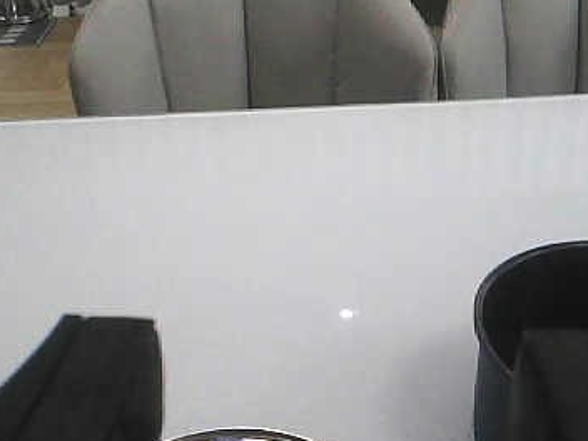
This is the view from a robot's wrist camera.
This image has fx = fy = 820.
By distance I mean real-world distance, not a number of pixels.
The distance of pixel (323, 294) from pixel (473, 126) is about 355 millimeters.
The vector from pixel (572, 400) to pixel (187, 284) has a length of 533 millimeters.
Looking through the camera, pixel (473, 126) is about 867 millimeters away.
The depth of pixel (136, 0) is 1084 millimeters.
Measured in 3D, the distance from pixel (380, 354) to pixel (176, 84) is 702 millimeters.
Seen from the camera, pixel (323, 294) lies at a depth of 598 millimeters.
